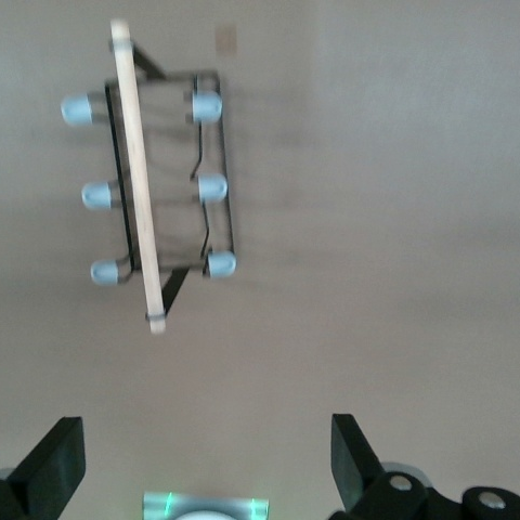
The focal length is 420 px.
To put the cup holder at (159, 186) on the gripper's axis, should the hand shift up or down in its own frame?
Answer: up
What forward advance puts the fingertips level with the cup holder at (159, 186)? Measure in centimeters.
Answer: 36.4 centimeters
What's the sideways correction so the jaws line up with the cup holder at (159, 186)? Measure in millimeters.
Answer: 84 millimeters to the left
